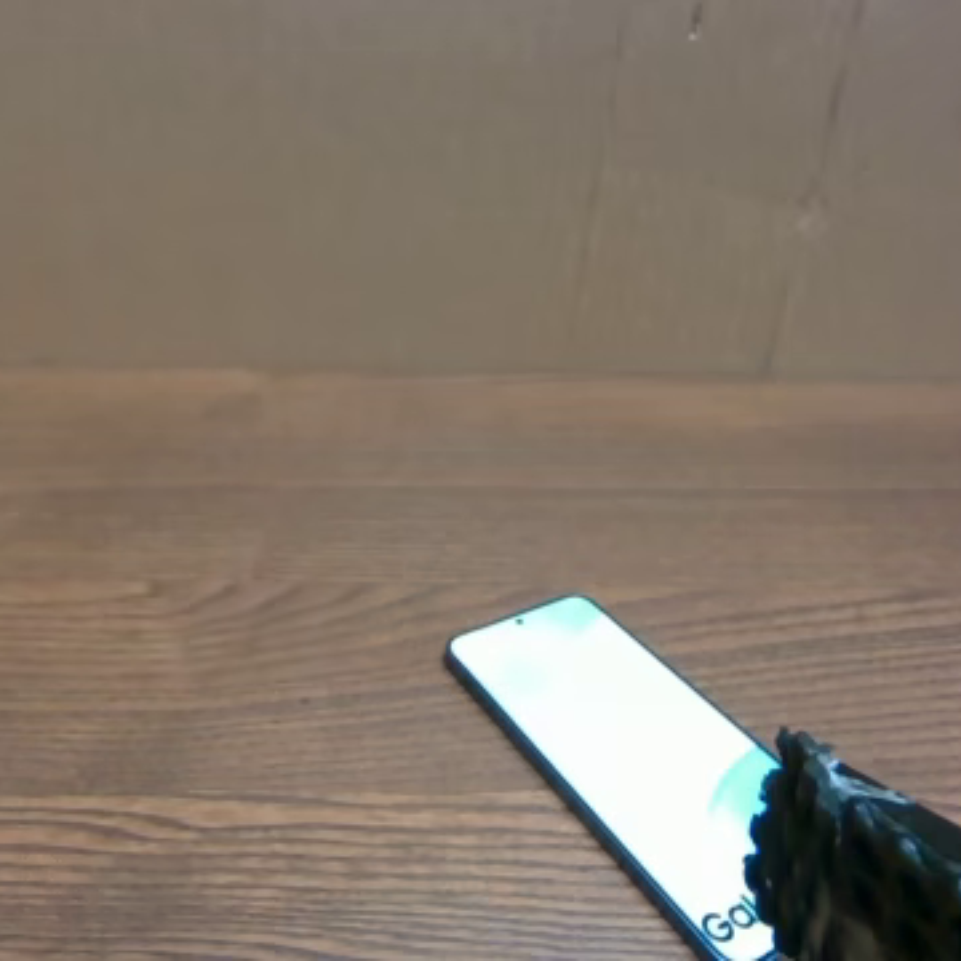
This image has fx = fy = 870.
<question>Operator question: is the phone at column 655, row 764 to the gripper's left in this view? Yes or no?</question>
<answer>No.</answer>
